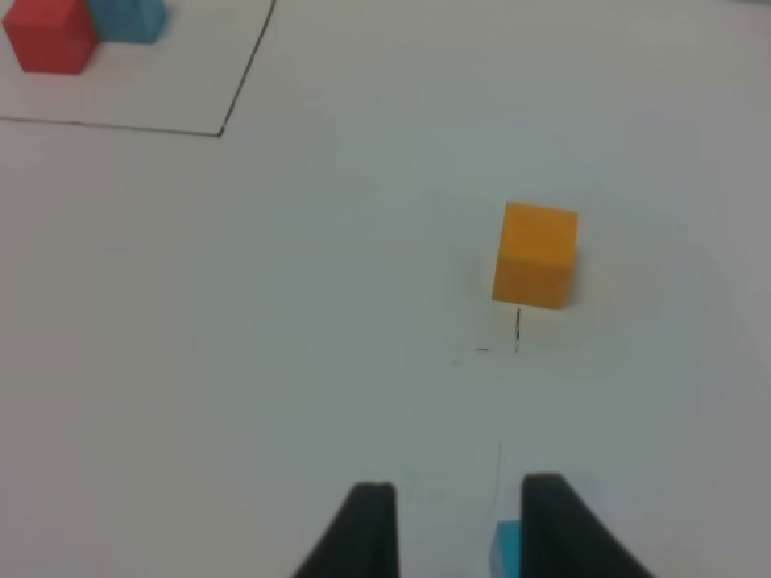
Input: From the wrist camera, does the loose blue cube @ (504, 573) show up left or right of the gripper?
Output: My answer: right.
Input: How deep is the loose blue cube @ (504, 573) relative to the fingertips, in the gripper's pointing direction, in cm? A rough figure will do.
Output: 17 cm or so.
